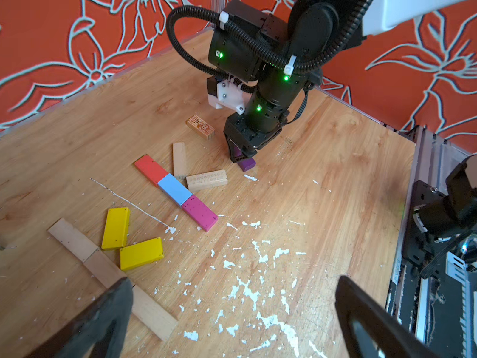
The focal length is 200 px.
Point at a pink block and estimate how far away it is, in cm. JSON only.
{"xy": [193, 206], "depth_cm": 34.5}
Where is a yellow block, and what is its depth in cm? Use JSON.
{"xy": [144, 252], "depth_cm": 29.9}
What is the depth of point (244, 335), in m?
0.277
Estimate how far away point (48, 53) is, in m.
0.392
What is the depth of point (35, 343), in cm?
24.4
